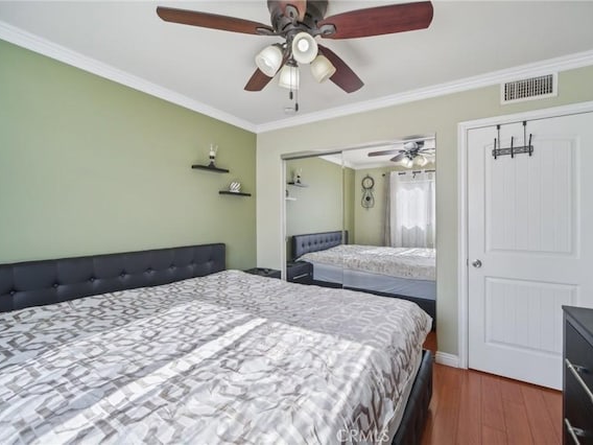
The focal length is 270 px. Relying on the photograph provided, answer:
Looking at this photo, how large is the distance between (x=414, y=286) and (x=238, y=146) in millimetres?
2583

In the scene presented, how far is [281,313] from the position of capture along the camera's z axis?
1.63 metres

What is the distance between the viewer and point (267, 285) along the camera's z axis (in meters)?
2.31

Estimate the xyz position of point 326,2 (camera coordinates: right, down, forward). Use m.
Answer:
(0.17, -1.19, 1.46)

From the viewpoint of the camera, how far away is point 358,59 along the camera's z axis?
2.06 m

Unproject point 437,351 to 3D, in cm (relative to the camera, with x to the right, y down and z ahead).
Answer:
(135, 122, 248)

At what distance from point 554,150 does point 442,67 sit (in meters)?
1.10

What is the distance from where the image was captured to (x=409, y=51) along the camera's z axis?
1936mm

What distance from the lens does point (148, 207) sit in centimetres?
254

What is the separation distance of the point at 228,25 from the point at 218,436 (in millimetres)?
1718

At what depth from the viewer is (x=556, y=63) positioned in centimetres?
197

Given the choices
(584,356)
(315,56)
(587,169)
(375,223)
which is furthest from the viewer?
(375,223)

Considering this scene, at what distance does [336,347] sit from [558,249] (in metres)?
2.07

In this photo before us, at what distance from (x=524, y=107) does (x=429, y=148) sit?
0.76 meters

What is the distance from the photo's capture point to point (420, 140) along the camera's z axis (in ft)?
8.42

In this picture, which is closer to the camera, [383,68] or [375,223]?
[383,68]

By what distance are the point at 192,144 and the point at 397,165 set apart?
7.10 ft

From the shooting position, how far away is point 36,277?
1.88m

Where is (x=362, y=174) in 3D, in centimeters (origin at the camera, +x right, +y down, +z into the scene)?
(77, -54, 304)

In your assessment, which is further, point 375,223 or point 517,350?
point 375,223

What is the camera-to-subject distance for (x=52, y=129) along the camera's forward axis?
2.01 m

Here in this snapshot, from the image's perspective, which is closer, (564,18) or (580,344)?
(580,344)

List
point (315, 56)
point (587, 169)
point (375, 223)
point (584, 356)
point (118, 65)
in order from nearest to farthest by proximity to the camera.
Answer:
point (584, 356)
point (315, 56)
point (587, 169)
point (118, 65)
point (375, 223)
